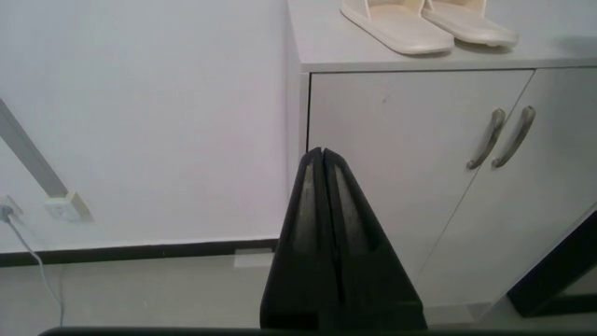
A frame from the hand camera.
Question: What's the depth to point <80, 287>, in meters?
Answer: 0.944 m.

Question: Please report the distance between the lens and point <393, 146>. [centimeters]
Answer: 40.4 cm.

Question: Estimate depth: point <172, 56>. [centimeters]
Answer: 59.9 cm.

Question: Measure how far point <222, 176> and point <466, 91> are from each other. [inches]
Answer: 24.2 in.

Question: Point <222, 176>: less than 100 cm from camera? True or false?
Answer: True.

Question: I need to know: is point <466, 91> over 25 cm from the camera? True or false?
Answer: True.

